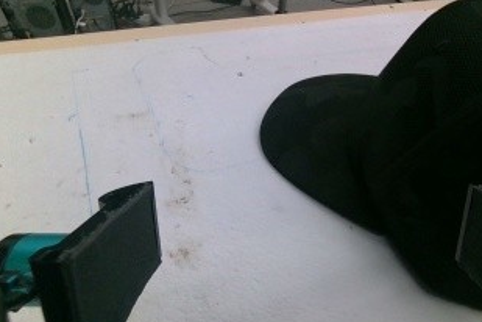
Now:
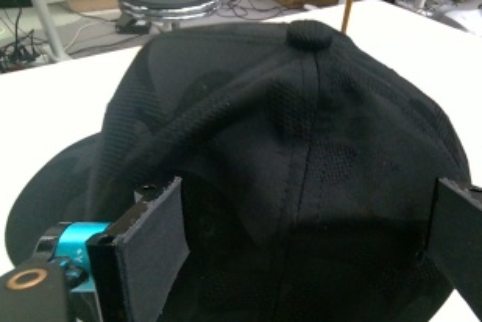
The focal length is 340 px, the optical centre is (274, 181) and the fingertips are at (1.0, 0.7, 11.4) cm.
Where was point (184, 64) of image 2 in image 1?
out of view
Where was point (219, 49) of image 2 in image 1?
out of view
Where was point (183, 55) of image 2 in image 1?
out of view
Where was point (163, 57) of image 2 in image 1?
out of view
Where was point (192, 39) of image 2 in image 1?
out of view
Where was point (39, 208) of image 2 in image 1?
[286, 127]
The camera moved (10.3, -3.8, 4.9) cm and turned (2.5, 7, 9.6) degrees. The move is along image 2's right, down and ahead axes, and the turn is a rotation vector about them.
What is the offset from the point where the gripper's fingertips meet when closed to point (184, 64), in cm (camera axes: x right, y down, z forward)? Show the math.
Match in image 1: out of view, so can't triangulate
Depth by eye ~ 11.3 cm
Right of the camera = (x - centre x) * depth / focal length = (184 - 274) * 11.3 / 340 = -3.0 cm
Down from the camera = (y - centre y) * depth / focal length = (64 - 181) * 11.3 / 340 = -3.9 cm
Offset = (right, down, depth) - fingertips = (-3.0, -3.9, 11.3) - (1.0, 0.7, 11.4) = (-4.0, -4.6, -0.1) cm
Between the fingers? no
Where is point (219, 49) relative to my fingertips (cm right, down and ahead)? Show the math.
Match in image 1: out of view, so can't triangulate
Depth by eye ~ 11.9 cm
Right of the camera = (x - centre x) * depth / focal length = (219 - 274) * 11.9 / 340 = -1.9 cm
Down from the camera = (y - centre y) * depth / focal length = (49 - 181) * 11.9 / 340 = -4.6 cm
Offset = (right, down, depth) - fingertips = (-1.9, -4.6, 11.9) - (1.0, 0.7, 11.4) = (-2.9, -5.3, 0.5) cm
Between the fingers? no
